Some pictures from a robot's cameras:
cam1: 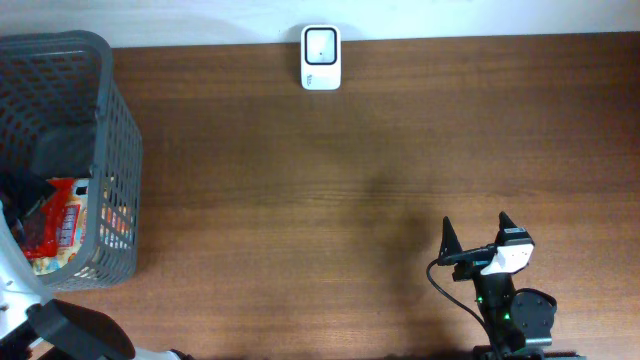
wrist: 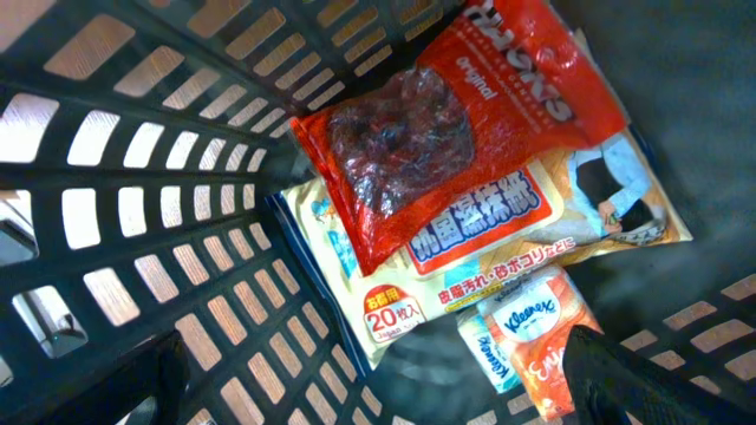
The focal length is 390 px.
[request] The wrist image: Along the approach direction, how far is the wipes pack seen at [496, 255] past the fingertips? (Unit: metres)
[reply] 0.116 metres
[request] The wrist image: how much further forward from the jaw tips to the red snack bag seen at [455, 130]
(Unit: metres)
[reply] 0.131 metres
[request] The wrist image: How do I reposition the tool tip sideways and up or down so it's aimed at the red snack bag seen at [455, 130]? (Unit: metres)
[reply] 0.041 metres right, 0.022 metres up
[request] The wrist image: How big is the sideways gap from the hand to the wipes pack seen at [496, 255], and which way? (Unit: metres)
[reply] 0.068 metres right
